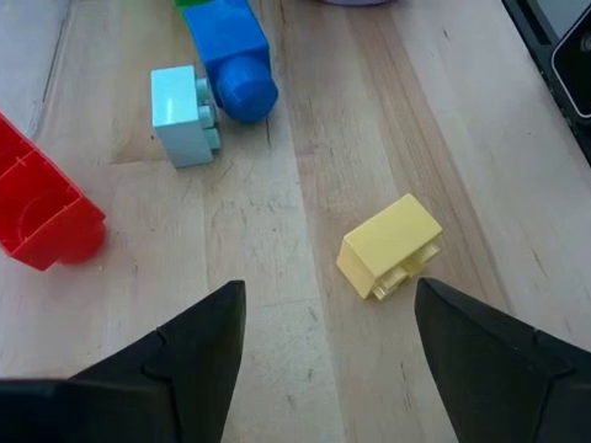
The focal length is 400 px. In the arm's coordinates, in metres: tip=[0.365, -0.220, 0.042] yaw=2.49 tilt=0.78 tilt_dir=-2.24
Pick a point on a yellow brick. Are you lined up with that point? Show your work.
Yellow brick: pixel (388, 250)
Spot straight below the gripper: (320, 331)
Error right in the image ≈ 0.022 m
Error up in the image ≈ 0.022 m
Image right, in the arm's axes = (cos(yaw), sin(yaw)) = (cos(2.49), sin(2.49)) = (-0.795, 0.606)
Image up, in the arm's axes = (-sin(yaw), cos(yaw)) = (-0.606, -0.795)
Move = error right · image right + error up · image up = 0.022 · (-0.795, 0.606) + 0.022 · (-0.606, -0.795) = (-0.031, -0.004) m
Target = tip + move = (0.365, -0.220) + (-0.031, -0.004) = (0.334, -0.224) m
Distance to move = √((-0.031)² + (-0.004)²) = 0.031 m
Lined up (within 0.02 m)? 0.031 ≥ 0.02, so no
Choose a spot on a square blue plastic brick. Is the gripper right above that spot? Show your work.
Square blue plastic brick: pixel (227, 32)
Spot straight below the gripper: (320, 331)
Error right in the image ≈ -0.043 m
Error up in the image ≈ 0.131 m
Image right, in the arm's axes = (cos(yaw), sin(yaw)) = (cos(2.49), sin(2.49)) = (-0.795, 0.606)
Image up, in the arm's axes = (-sin(yaw), cos(yaw)) = (-0.606, -0.795)
Move = error right · image right + error up · image up = -0.043 · (-0.795, 0.606) + 0.131 · (-0.606, -0.795) = (-0.045, -0.130) m
Target = tip + move = (0.365, -0.220) + (-0.045, -0.130) = (0.320, -0.350) m
Distance to move = √((-0.045)² + (-0.130)²) = 0.138 m
Lined up (within 0.02 m)? 0.138 ≥ 0.02, so no
